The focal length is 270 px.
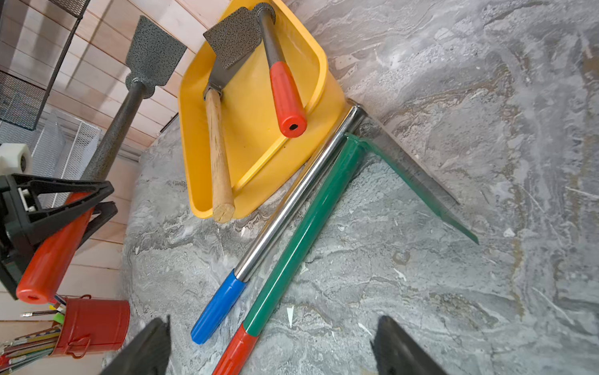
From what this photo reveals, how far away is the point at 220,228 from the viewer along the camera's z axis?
435 mm

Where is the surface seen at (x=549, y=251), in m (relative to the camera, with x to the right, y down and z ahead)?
(0.162, 0.039, 0.195)

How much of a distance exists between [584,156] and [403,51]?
0.590 ft

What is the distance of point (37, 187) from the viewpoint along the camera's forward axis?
0.21m

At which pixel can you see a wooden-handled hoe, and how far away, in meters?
(218, 151), 0.349 meters

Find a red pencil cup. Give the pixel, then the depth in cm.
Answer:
(91, 327), 49.1 cm

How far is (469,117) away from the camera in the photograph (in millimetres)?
247

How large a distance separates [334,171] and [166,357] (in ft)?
0.75

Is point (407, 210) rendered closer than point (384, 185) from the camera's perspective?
Yes

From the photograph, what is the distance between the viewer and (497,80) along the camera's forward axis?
24.2 cm

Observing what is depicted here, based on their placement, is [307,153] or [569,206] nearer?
[569,206]

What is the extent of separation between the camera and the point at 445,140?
0.25 metres

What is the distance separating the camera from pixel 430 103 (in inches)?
10.70

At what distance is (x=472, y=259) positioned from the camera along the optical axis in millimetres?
219

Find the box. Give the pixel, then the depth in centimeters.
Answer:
[249,130], 44.0 centimeters

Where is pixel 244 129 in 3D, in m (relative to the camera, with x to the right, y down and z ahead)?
(-0.096, -0.093, 0.450)

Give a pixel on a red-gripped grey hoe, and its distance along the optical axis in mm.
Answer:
(286,97), 249 mm

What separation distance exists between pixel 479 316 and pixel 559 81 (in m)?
0.17

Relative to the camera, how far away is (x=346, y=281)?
0.28m

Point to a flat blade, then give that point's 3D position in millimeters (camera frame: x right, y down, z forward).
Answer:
(155,51), at (-230, -201, 399)

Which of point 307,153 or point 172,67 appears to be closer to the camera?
point 307,153

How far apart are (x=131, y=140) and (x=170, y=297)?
526mm
